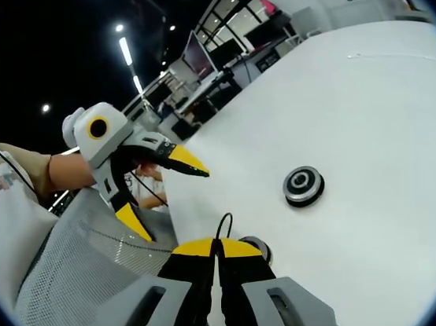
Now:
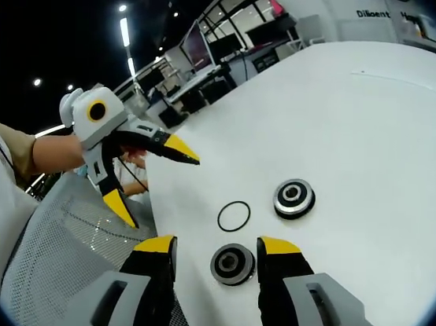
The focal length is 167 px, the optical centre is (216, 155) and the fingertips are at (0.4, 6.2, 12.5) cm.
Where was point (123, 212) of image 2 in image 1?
[138, 226]
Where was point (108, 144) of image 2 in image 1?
[116, 160]
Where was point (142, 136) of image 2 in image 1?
[148, 149]
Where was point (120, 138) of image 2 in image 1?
[128, 153]
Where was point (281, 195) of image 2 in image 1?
[290, 184]
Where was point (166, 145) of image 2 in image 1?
[171, 158]
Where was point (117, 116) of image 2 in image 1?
[120, 131]
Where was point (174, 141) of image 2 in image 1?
[179, 152]
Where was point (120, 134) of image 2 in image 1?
[126, 149]
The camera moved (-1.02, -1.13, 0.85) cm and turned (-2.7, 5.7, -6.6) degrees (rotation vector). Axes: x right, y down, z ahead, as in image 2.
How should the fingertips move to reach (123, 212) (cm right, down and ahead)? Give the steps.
Match in image 1: (138, 226)
Lens distortion: too large to triangulate
Depth ≈ 14.2 cm
Right of the camera ≈ -9.3 cm
Down from the camera ≈ 5.7 cm
From the fingertips = (right, down, depth) - fingertips = (-9.3, 5.7, 14.2) - (0.4, 6.2, 12.5) = (-9.7, -0.5, 1.7) cm
Between the fingers? no
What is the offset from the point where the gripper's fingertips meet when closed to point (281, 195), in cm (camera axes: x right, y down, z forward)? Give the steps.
Match in image 1: (290, 184)
Lens distortion: too large to triangulate
Depth ≈ 15.8 cm
Right of the camera ≈ 6.6 cm
Down from the camera ≈ 4.1 cm
From the fingertips = (right, down, depth) - fingertips = (6.6, 4.1, 15.8) - (0.4, 6.2, 12.5) = (6.2, -2.1, 3.3) cm
Between the fingers? no
